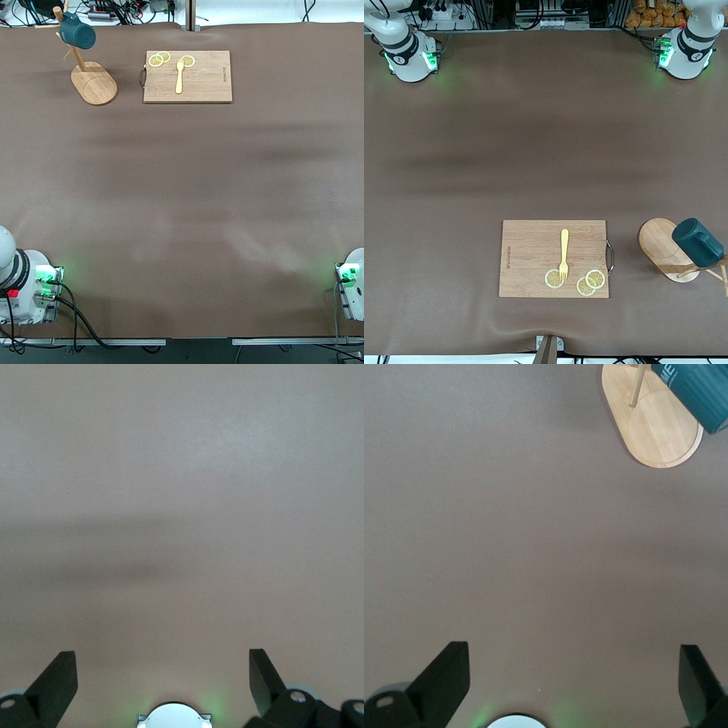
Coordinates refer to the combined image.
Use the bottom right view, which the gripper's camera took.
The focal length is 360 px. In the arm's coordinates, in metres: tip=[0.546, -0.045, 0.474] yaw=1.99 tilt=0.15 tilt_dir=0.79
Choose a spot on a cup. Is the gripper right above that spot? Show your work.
Cup: at (710, 368)
Where the gripper would land: (576, 504)
Error right in the picture ≈ 0.128 m
Error up in the picture ≈ 0.167 m
Picture right, in the arm's axes = (cos(yaw), sin(yaw)) = (cos(1.99), sin(1.99)) = (-0.407, 0.913)
Picture up, in the arm's axes = (-sin(yaw), cos(yaw)) = (-0.913, -0.407)
Move = error right × picture right + error up × picture up = 0.128 × (-0.407, 0.913) + 0.167 × (-0.913, -0.407) = (-0.205, 0.049) m
Goal = tip + move = (0.546, -0.045) + (-0.205, 0.049) = (0.341, 0.004) m
Length of the move = √((-0.205)² + 0.049²) = 0.211 m
Lined up (within 0.02 m)? 0.211 ≥ 0.02, so no
